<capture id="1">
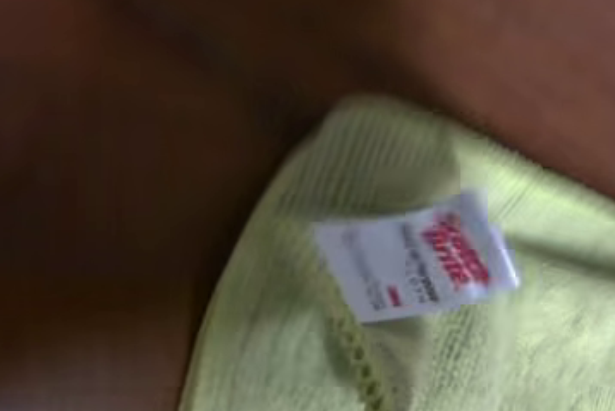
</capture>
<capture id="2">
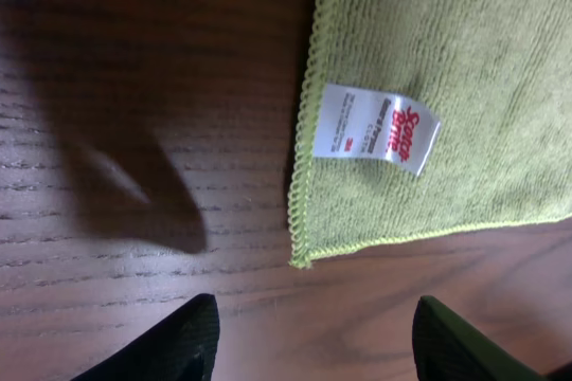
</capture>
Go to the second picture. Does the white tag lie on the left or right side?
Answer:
right
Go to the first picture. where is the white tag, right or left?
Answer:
right
